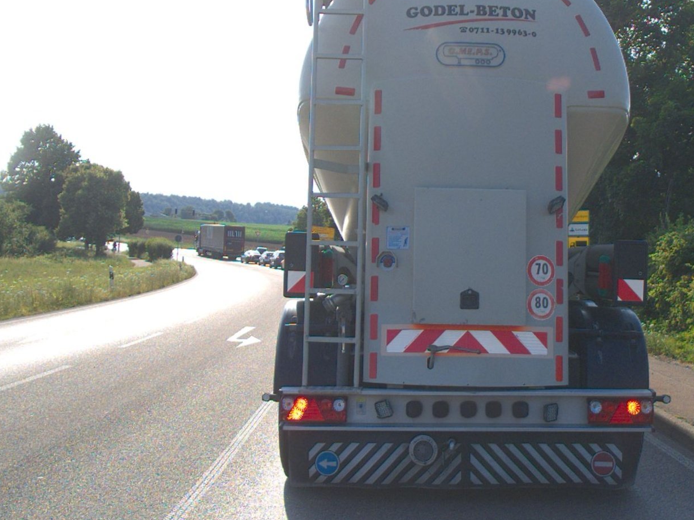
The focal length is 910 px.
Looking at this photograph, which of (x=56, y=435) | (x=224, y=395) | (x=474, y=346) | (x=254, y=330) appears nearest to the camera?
(x=474, y=346)

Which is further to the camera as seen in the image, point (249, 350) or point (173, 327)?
point (173, 327)

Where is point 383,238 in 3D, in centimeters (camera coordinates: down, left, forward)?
(-13, -24, 602)

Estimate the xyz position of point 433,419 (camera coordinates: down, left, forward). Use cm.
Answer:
(97, -55, 583)

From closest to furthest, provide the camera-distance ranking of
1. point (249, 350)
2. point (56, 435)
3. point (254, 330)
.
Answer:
point (56, 435) < point (249, 350) < point (254, 330)

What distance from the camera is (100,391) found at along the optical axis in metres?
10.8

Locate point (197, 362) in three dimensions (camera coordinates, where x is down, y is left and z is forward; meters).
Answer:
(1.46, 2.23, 14.00)

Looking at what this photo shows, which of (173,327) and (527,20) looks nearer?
(527,20)

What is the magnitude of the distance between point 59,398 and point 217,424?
2.40 metres

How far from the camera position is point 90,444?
7.79m

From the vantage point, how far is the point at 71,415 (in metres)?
9.22

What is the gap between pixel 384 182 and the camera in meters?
6.03

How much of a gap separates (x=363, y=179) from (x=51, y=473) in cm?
299

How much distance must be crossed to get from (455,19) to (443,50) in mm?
240

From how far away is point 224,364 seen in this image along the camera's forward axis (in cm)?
1377

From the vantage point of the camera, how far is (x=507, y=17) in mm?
6140

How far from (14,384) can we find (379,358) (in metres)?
6.83

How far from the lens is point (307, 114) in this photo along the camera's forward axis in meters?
6.53

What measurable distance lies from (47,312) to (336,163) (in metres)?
20.0

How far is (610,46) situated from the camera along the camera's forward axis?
20.2ft

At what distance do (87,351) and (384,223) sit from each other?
10397mm

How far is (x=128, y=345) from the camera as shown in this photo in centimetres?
1642

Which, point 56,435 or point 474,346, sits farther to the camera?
point 56,435
